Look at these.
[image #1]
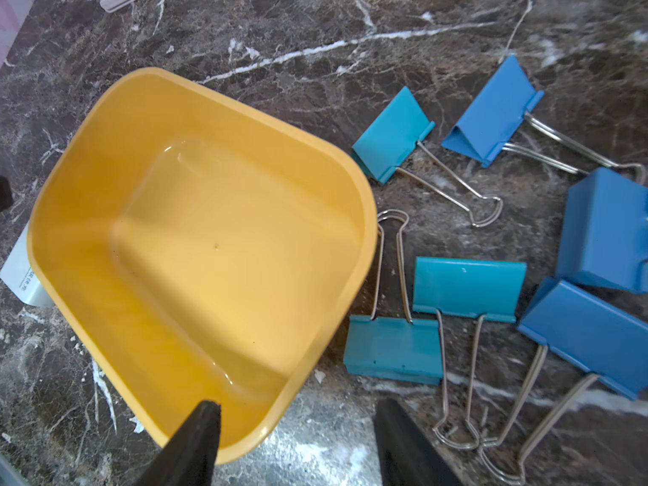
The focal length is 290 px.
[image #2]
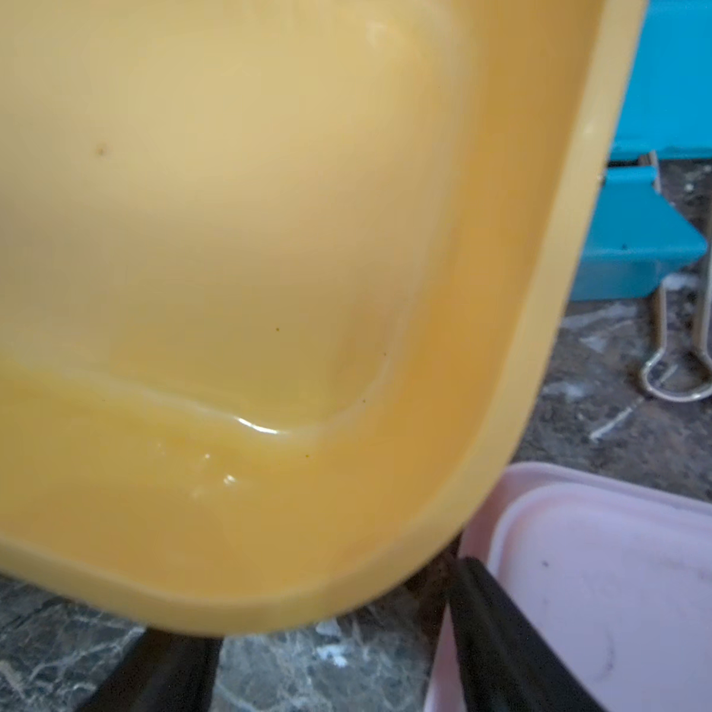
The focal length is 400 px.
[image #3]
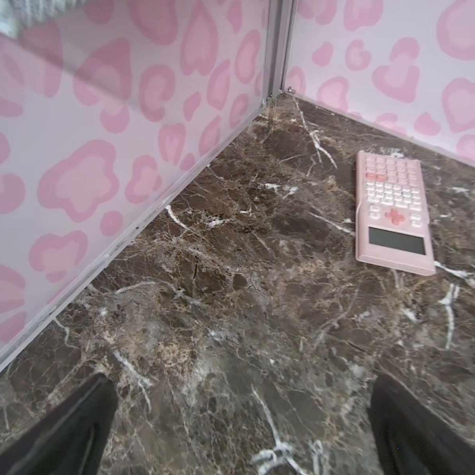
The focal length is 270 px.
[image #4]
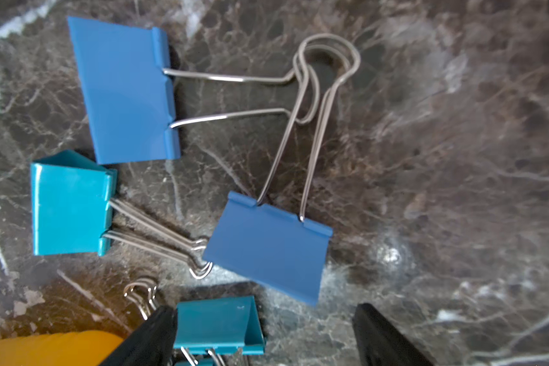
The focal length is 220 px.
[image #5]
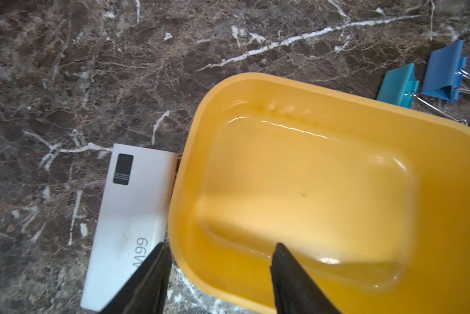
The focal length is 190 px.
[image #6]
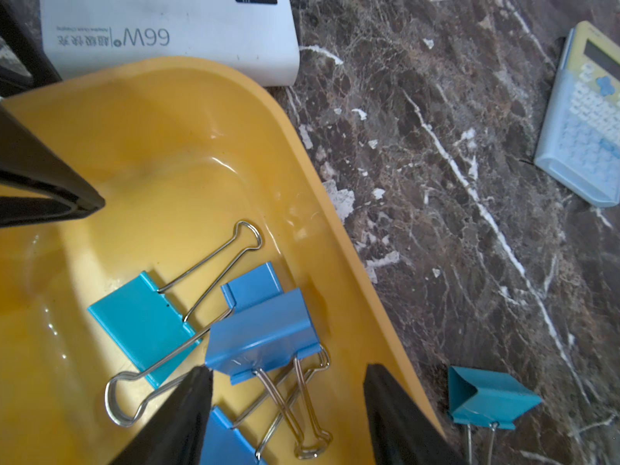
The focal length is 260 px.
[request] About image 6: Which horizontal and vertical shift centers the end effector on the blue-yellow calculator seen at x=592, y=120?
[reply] The offset is 278 millimetres to the right and 68 millimetres up.
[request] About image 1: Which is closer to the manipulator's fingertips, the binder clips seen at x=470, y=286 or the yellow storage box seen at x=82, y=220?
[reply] My pick is the binder clips.
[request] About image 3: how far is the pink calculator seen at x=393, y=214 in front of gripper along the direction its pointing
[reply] Still 227 millimetres.
